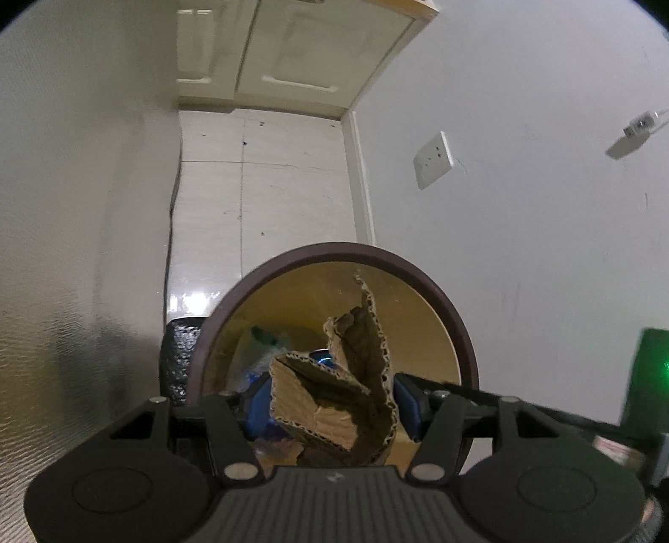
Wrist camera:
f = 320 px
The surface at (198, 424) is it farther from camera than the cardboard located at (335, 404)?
No.
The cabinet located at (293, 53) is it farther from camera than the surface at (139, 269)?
Yes.
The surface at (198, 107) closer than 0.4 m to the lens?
No.
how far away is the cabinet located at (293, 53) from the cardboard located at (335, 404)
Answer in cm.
About 82.2 cm.
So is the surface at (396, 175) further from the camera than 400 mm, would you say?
Yes.
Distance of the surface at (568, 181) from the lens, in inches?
About 12.9 in.
